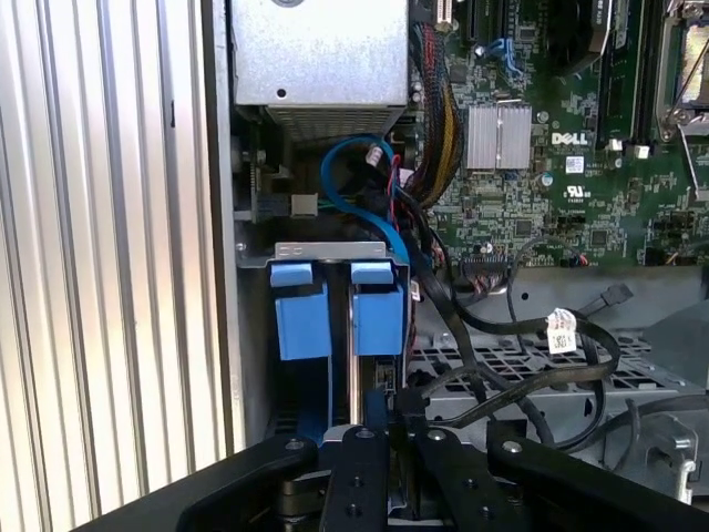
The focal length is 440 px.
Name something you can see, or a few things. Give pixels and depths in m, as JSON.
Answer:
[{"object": "green circuit board", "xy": [555, 143], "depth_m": 0.306}]

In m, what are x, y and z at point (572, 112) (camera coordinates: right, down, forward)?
(0.151, -0.111, 0.303)

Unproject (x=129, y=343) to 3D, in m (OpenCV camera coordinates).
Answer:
(-0.173, 0.055, 0.332)

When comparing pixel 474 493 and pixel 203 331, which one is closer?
pixel 474 493

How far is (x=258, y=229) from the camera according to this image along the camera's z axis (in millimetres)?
195

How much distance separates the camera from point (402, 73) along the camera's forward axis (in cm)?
15.7

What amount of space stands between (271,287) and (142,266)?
7.76 inches

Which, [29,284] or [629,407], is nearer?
[629,407]

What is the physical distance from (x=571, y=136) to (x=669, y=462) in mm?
211

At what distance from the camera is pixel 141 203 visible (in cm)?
31.7

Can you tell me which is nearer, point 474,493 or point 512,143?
point 474,493

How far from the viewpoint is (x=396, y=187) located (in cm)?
22.7

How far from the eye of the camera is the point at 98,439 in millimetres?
342

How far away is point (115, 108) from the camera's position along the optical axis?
30.7 cm

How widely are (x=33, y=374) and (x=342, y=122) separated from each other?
0.314 meters

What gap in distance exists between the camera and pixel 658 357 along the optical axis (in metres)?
0.290

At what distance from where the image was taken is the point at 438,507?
9.0 cm

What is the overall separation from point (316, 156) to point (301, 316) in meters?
0.124
